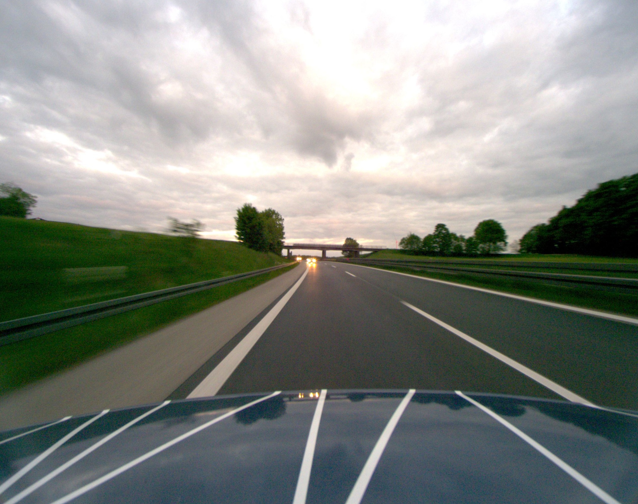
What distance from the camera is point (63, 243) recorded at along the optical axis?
1076cm

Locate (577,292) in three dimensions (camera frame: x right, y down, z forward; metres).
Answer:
(7.31, 1.15, 7.19)

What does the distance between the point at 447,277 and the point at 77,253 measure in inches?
722

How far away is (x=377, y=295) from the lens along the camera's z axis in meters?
11.0

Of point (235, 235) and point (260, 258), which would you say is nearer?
point (260, 258)

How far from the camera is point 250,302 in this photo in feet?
32.6

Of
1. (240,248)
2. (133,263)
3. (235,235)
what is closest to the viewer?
(133,263)

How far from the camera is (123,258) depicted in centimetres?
1189

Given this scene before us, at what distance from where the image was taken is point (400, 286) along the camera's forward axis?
13.6m

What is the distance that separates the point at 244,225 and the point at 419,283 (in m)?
35.6

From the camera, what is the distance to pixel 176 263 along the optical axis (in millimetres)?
14836

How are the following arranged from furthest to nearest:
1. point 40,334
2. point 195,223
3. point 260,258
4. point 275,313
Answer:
1. point 260,258
2. point 195,223
3. point 275,313
4. point 40,334

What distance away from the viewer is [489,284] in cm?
1218

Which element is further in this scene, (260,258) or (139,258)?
(260,258)

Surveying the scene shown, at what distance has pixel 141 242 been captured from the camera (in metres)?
15.5

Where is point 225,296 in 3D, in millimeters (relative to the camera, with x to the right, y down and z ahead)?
(-3777, 1824, 10680)

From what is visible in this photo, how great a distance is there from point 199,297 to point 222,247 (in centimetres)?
2017

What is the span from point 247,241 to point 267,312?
1540 inches

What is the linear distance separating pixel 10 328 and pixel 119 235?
11225mm

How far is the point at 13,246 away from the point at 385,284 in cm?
1491

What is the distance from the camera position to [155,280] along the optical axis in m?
12.1

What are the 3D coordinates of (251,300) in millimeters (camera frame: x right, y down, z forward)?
(-2639, 1910, 10321)

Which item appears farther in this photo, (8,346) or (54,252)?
(54,252)
